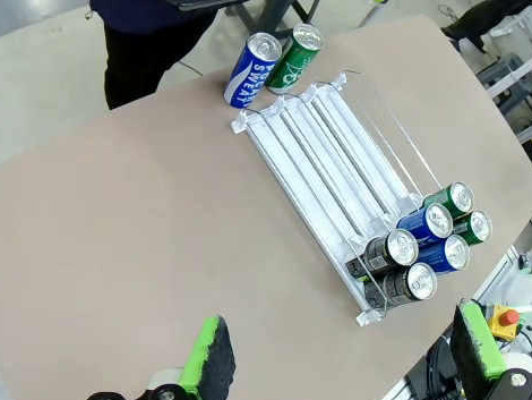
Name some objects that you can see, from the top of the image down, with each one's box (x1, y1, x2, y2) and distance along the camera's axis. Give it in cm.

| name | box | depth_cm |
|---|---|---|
| green soda can | [266, 24, 324, 94] | 58.8 |
| blue soda can | [224, 33, 282, 109] | 55.0 |
| green soda can | [423, 181, 474, 220] | 60.0 |
| blue soda can | [396, 203, 453, 245] | 56.2 |
| green soda can | [453, 211, 492, 246] | 59.7 |
| blue soda can | [418, 235, 470, 274] | 55.9 |

